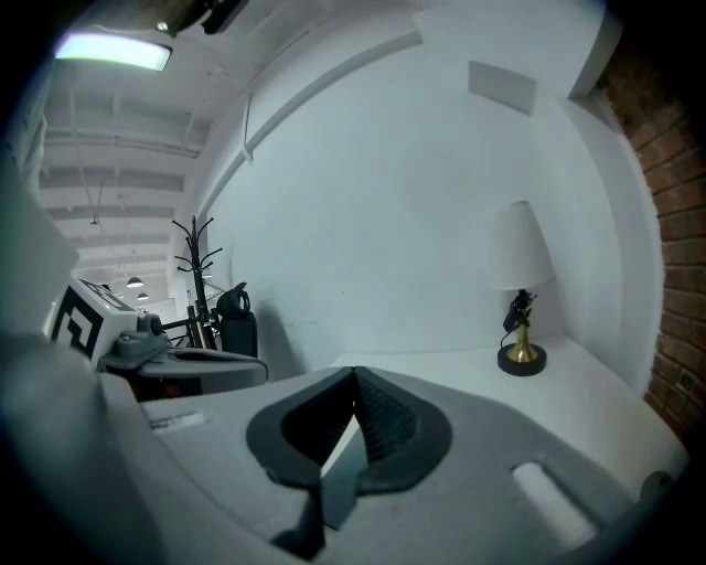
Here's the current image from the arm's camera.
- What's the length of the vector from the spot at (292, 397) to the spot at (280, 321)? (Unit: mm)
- 936 millimetres
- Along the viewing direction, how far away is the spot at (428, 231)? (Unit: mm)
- 490 millimetres
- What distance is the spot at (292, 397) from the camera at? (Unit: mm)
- 61 millimetres
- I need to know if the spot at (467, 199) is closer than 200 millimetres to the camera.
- no
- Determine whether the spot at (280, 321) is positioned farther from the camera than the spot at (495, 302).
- yes
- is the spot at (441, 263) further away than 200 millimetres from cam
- yes
